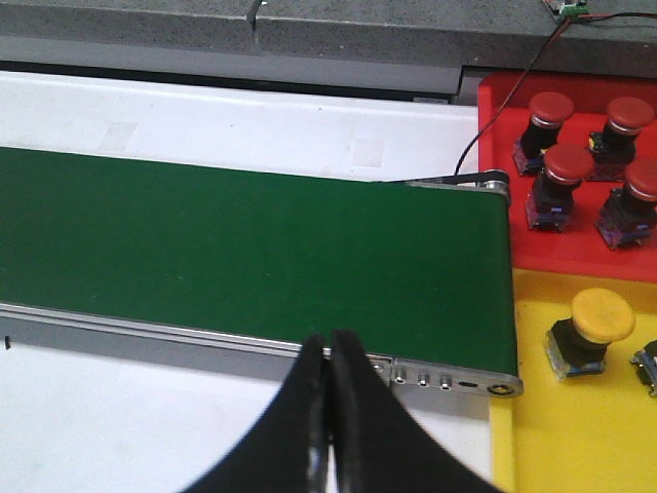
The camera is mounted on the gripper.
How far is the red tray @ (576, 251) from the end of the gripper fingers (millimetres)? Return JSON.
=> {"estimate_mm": 391}
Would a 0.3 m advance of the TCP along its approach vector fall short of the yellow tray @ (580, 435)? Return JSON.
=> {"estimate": false}
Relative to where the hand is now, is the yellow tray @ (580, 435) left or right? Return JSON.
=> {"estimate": "right"}
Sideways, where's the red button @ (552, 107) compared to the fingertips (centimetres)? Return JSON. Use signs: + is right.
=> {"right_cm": 19.2}
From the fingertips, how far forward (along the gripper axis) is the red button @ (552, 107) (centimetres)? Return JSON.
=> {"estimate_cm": 35.8}
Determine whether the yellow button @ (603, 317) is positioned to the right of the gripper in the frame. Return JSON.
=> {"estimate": true}
